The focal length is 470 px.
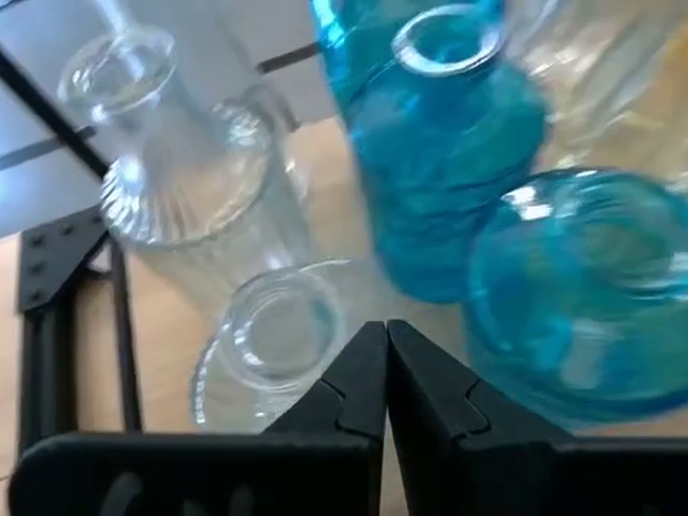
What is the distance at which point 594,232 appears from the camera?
105 mm

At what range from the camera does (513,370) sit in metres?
0.104

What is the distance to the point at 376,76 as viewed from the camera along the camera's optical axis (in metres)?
0.148

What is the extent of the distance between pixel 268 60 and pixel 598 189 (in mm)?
1838

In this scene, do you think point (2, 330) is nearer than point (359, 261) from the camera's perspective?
No

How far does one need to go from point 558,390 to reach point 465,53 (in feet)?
0.307

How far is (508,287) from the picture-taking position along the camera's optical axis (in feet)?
0.354

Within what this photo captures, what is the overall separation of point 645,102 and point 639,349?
187 mm

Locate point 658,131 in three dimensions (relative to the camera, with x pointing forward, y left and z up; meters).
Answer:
(0.224, -0.154, 0.062)

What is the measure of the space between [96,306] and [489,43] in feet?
0.817

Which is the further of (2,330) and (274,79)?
(274,79)

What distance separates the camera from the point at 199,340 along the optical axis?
0.697ft

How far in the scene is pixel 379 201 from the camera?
0.152 meters

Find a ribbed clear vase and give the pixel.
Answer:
[165, 187]

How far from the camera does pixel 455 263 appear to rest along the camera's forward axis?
0.544ft

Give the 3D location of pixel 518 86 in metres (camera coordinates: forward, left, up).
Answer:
(0.136, -0.051, 0.050)

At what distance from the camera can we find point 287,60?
174.2cm

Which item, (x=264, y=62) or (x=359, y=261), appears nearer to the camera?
(x=359, y=261)
